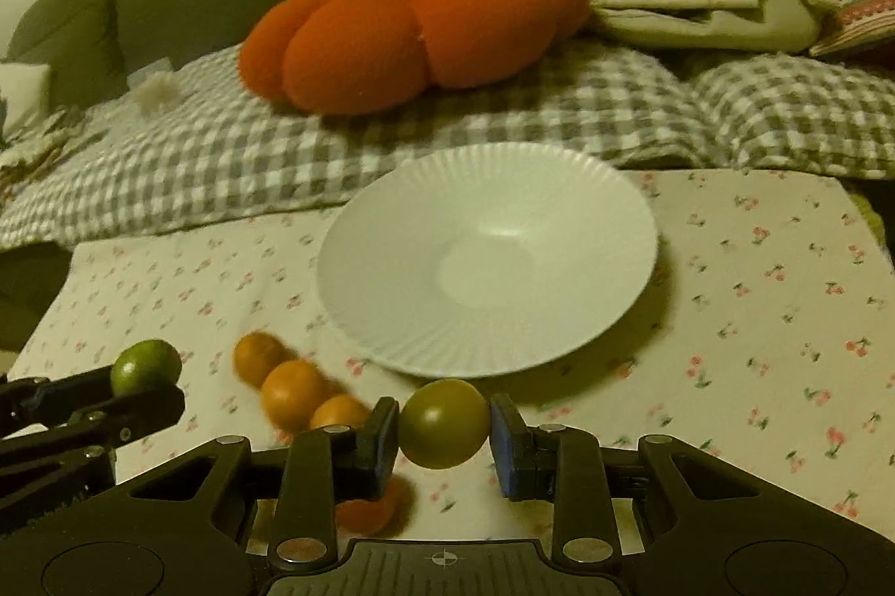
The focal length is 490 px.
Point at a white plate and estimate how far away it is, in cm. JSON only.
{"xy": [476, 261], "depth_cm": 33.2}
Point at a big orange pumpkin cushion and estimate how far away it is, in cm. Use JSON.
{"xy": [345, 49], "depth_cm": 35.0}
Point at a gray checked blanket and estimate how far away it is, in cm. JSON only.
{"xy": [225, 155], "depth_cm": 43.7}
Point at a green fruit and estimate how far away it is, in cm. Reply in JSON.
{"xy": [149, 364], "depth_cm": 16.7}
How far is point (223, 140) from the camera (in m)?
0.446
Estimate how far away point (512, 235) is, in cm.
34.1
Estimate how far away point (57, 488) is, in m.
0.085
